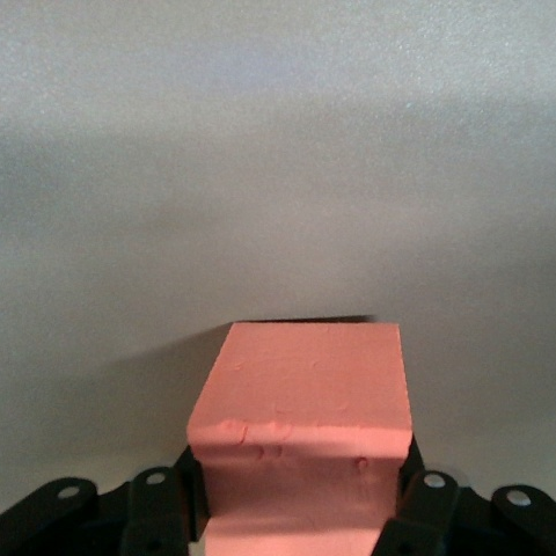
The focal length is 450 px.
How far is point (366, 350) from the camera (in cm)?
15.5
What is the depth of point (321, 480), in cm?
12.5
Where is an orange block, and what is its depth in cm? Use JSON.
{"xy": [300, 423], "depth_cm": 12.1}
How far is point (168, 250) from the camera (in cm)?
15.7
